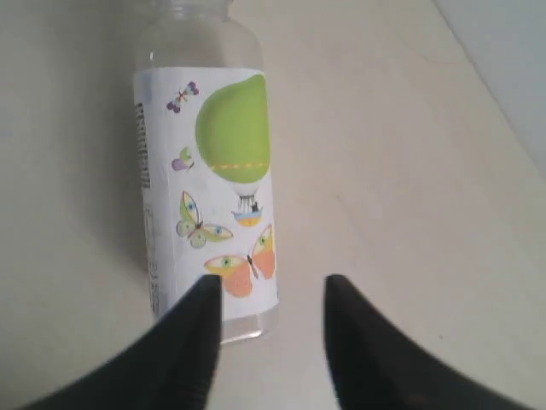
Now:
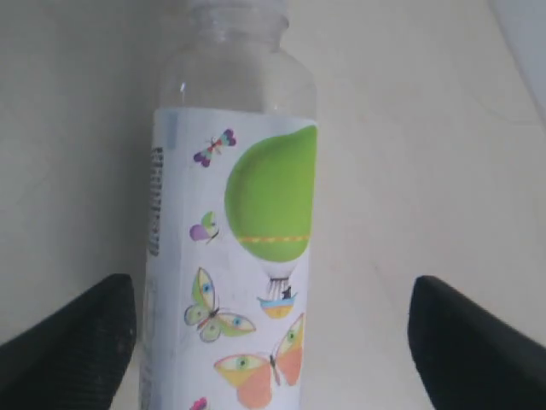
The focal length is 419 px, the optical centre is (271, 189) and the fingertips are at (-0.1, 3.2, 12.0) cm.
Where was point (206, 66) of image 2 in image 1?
[168, 36]
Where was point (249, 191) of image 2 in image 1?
[214, 129]
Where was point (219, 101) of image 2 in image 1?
[183, 62]
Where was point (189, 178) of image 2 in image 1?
[165, 122]
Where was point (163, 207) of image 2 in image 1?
[148, 149]
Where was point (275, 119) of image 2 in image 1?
[228, 71]
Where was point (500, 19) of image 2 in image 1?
out of view
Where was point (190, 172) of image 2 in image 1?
[165, 118]
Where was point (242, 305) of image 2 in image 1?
[220, 218]
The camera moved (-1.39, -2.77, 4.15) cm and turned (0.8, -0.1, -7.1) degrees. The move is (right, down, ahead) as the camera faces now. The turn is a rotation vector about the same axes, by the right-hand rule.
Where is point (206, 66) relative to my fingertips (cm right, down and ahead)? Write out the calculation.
Match in image 1: (168, 36)
Lens distortion: small
With the camera's turn undone = (168, 36) rotated by (-0.8, 0.1, 7.1) degrees = (189, 31)
Shift in y = 31 - 66 = -35 px
Pixels from centre = 31 - 189 = -158 px
Depth = (focal length * move down - pixels from centre * move ahead) / shift = (419 * (-2.77) - (-158) * 4.15) / (-35) = (-1160.63 - (-655.7)) / (-35) = -504.93 / (-35) = 14.4 cm
Right of the camera = (x - centre x) * depth / focal length = (206 - 271) * 14.4 / 419 = -2.2 cm
Down from the camera = (y - centre y) * depth / focal length = (66 - 189) * 14.4 / 419 = -4.2 cm
Offset = (right, down, depth) - fingertips = (-2.2, -4.2, 14.4) - (-0.1, 3.2, 12.0) = (-2.1, -7.4, 2.4) cm
Between the fingers? no
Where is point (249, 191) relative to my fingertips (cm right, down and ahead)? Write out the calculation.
Match in image 1: (214, 129)
Lens distortion: small
With the camera's turn undone = (214, 129) rotated by (-0.8, 0.1, 7.1) degrees = (222, 128)
Shift in y = 128 - 191 = -63 px
Pixels from centre = 128 - 189 = -61 px
Depth = (focal length * move down - pixels from centre * move ahead) / shift = (419 * (-2.77) - (-61) * 4.15) / (-63) = (-1160.63 - (-253.15)) / (-63) = -907.48 / (-63) = 14.4 cm
Right of the camera = (x - centre x) * depth / focal length = (249 - 271) * 14.4 / 419 = -0.8 cm
Down from the camera = (y - centre y) * depth / focal length = (191 - 189) * 14.4 / 419 = 0.1 cm
Offset = (right, down, depth) - fingertips = (-0.8, 0.1, 14.4) - (-0.1, 3.2, 12.0) = (-0.7, -3.1, 2.4) cm
Between the fingers? no
